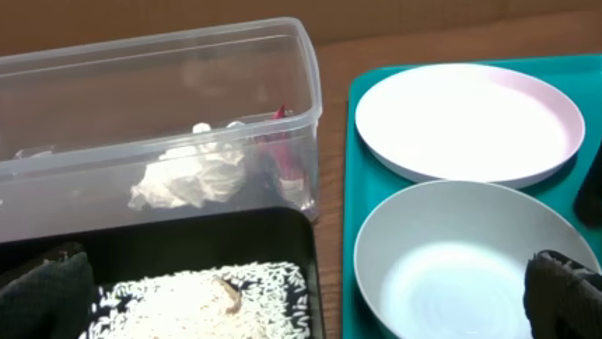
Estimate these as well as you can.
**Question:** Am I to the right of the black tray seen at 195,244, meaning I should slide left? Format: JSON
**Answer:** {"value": true}

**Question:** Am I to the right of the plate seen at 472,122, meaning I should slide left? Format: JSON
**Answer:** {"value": false}

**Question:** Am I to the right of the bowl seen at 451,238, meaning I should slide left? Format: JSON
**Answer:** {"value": false}

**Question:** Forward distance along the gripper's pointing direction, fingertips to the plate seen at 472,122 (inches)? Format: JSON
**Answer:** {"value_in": 11.5}

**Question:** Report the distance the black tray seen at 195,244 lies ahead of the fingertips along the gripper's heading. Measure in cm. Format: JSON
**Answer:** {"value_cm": 15.1}

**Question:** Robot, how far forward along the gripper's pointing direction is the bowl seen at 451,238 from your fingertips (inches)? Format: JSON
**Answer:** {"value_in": 5.8}

